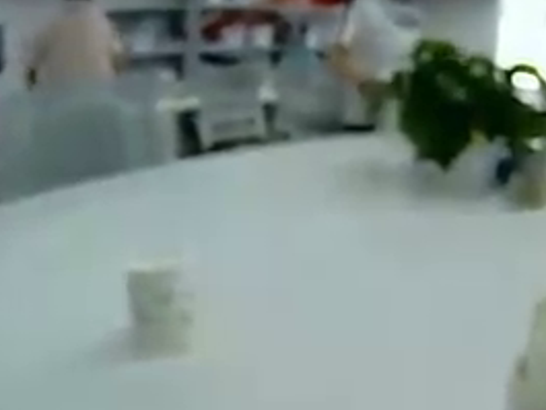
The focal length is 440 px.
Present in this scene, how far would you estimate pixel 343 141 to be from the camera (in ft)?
4.525

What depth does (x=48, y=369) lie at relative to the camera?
14.21 inches

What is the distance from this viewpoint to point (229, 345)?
39.5 centimetres

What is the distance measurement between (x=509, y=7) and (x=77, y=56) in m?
5.681

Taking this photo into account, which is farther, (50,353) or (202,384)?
(50,353)

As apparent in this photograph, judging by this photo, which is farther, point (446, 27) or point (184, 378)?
point (446, 27)

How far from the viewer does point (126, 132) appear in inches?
43.97

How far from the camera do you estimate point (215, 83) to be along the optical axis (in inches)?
122.91

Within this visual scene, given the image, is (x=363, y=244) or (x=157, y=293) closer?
(x=157, y=293)

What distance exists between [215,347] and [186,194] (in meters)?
0.515

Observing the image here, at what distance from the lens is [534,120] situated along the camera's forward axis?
0.698 m

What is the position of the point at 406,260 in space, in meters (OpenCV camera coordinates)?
(0.172, 0.070, 0.544)

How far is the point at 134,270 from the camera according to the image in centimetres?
37.0

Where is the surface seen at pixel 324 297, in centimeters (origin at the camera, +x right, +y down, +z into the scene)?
(5.6, 10.1, 47.0)

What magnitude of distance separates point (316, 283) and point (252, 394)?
7.63 inches

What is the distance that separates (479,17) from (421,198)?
6.249m

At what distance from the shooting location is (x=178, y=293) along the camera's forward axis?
375mm

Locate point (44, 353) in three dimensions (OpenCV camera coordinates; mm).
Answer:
(-237, 139, 384)

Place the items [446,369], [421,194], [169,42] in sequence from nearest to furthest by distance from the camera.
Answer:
[446,369] → [421,194] → [169,42]

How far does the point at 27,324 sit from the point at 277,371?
0.981ft

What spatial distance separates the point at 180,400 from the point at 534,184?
735mm

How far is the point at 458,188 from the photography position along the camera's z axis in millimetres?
847

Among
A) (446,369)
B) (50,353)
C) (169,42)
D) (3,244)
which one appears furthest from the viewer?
(169,42)
